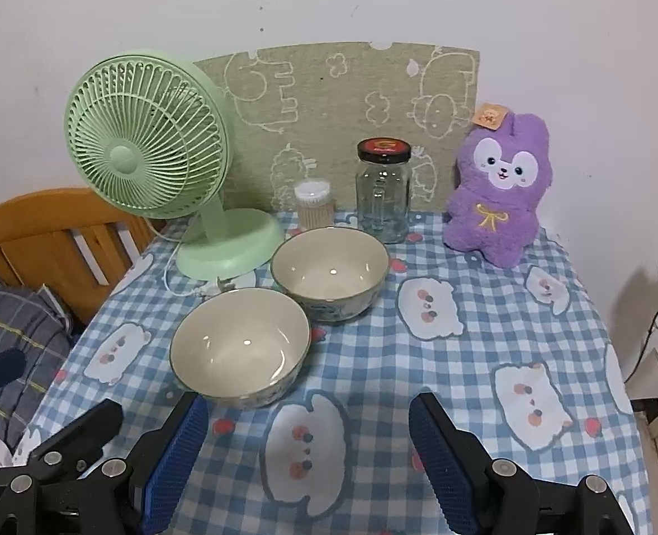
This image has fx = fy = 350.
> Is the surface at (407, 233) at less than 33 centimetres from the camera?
No.
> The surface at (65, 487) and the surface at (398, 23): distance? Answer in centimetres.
Approximately 53.8 centimetres.
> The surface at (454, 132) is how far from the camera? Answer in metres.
I'd say 0.467 metres.
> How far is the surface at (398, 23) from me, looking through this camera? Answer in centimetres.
Roughly 37.9 centimetres.
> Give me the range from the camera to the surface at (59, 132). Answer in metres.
The camera is 0.501 metres from the surface at (59, 132).
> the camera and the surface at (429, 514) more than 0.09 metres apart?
Yes.
